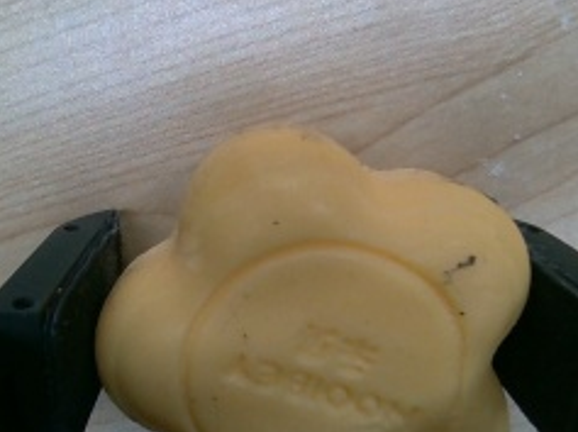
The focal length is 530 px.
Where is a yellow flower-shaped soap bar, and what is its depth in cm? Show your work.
Position in the image: (306, 325)
Opposite edges: (107, 307), (488, 359)
Span in the image = √((488 − 107)² + (359 − 307)²) = 385 px
Real span ≈ 4.9 cm
Distance = focal length × real span ÷ span in the image = 530 × 4.9 ÷ 385 = 6.7 cm
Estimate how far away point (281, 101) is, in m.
0.097
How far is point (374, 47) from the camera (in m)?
0.095
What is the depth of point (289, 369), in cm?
6.4
